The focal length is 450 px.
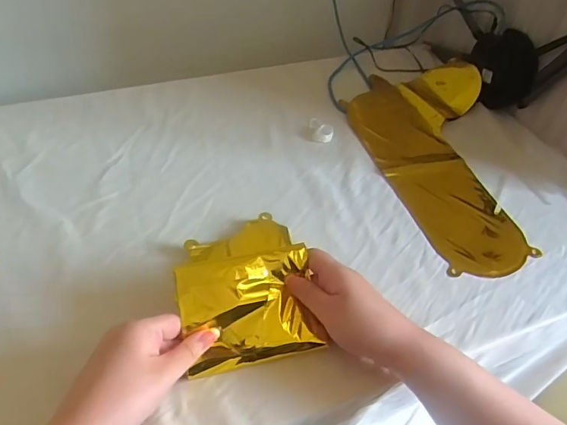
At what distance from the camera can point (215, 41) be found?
88.0cm

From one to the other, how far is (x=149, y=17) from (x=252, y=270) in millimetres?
632

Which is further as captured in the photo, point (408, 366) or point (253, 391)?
point (253, 391)

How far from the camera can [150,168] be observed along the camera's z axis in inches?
23.47

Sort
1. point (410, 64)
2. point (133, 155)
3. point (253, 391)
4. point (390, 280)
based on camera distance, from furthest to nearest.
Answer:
point (410, 64) > point (133, 155) > point (390, 280) > point (253, 391)

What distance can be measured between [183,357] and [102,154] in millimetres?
349

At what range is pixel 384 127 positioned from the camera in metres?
0.665

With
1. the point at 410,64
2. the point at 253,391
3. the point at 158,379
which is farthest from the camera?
the point at 410,64

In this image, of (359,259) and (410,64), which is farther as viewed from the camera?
(410,64)

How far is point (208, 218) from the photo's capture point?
53.7 centimetres

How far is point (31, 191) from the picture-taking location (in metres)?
0.561

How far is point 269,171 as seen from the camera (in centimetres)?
59.8

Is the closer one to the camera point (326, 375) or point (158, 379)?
point (158, 379)

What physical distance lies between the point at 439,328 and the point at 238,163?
32.7cm

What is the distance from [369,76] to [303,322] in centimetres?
49.5

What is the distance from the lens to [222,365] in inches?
15.79

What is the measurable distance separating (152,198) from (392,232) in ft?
0.979

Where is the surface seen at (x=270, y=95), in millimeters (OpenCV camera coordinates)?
(-21, -190, 726)

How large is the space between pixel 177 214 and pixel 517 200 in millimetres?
436

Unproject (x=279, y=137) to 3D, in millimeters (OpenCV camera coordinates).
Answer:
(-5, -108, 647)

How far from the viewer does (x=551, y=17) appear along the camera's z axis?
60.4 cm

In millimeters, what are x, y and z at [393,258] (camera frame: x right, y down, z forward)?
(126, 53, 508)

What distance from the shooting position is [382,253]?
512 millimetres
